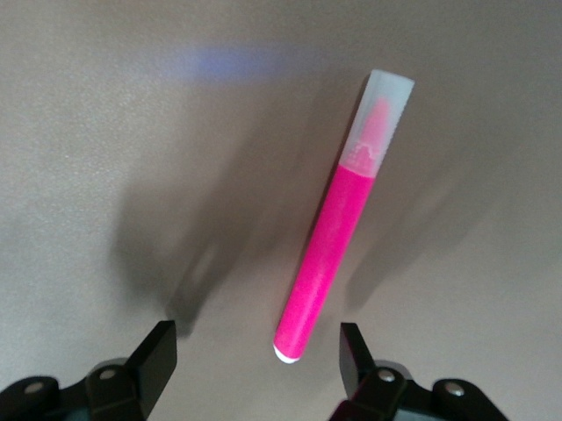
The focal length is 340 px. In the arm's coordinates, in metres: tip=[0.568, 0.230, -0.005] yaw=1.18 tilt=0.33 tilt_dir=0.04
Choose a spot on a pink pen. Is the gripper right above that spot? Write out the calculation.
Pink pen: pixel (387, 91)
Where the gripper would land: (260, 333)
Gap right in the picture ≈ 0.047 m
Gap up in the picture ≈ 0.111 m
Picture right, in the arm's axes = (cos(yaw), sin(yaw)) = (cos(1.18), sin(1.18)) = (0.381, 0.925)
Picture up, in the arm's axes = (-sin(yaw), cos(yaw)) = (-0.925, 0.381)
Move = gap right · picture right + gap up · picture up = 0.047 · (0.381, 0.925) + 0.111 · (-0.925, 0.381) = (-0.085, 0.086) m
Target = tip + move = (0.568, 0.230) + (-0.085, 0.086) = (0.483, 0.316) m
Length of the move = √((-0.085)² + 0.086²) = 0.121 m
Lined up (within 0.02 m)? 0.121 ≥ 0.02, so no
